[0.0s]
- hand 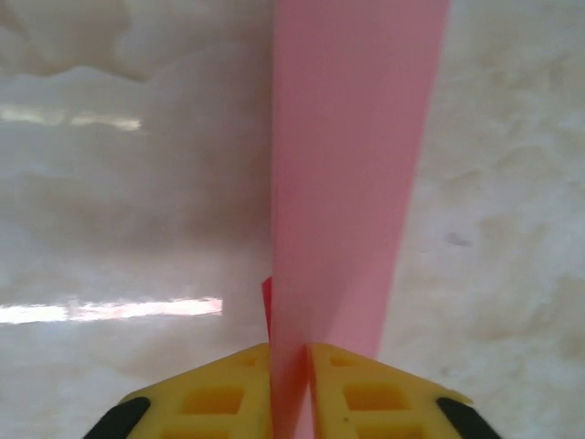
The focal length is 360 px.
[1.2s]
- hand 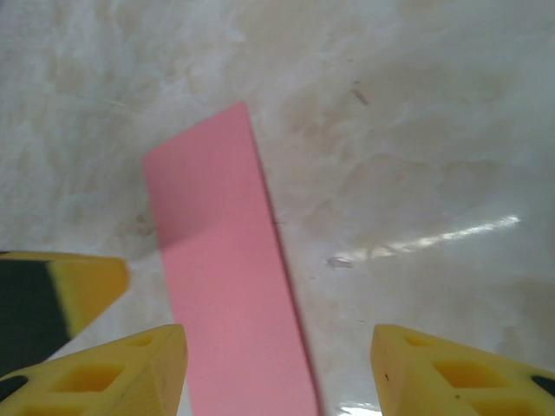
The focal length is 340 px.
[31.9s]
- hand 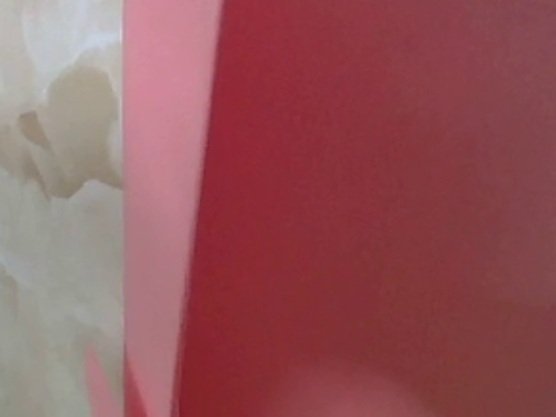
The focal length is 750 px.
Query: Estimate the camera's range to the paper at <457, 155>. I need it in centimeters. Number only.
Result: 9.4
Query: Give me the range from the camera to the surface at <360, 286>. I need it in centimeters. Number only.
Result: 10.8
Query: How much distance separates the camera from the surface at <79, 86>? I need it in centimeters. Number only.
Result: 14.8
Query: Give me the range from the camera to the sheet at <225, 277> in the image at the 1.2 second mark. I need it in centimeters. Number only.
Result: 21.3
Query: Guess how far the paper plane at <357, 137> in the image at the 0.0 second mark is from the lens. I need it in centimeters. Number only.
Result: 13.5
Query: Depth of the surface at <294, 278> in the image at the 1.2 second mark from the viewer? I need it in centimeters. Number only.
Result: 18.1
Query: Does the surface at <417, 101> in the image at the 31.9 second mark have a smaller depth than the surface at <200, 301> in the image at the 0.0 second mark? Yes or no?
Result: Yes
